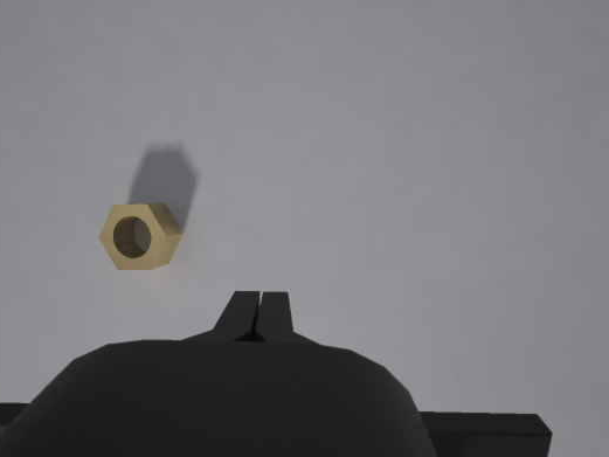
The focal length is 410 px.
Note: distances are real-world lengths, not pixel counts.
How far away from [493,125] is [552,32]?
0.052 m

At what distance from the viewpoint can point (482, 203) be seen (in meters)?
0.219

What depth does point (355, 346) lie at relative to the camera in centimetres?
24.0

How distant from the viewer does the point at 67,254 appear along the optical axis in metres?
0.271

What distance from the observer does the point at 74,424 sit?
46 mm

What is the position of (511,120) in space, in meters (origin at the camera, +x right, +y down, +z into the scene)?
(0.108, -0.056, 0.213)

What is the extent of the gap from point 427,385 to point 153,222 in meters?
0.182

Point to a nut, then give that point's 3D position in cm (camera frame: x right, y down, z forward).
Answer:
(125,240), at (-11.1, 0.7, 25.1)

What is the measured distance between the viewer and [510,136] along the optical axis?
21.4cm

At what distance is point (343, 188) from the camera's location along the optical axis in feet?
0.763

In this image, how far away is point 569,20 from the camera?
204mm

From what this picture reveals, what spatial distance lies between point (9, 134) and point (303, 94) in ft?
0.660

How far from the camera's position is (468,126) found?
217 millimetres

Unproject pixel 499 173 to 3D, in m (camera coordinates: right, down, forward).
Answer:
(0.103, -0.029, 0.216)

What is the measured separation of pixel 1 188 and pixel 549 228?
0.341m
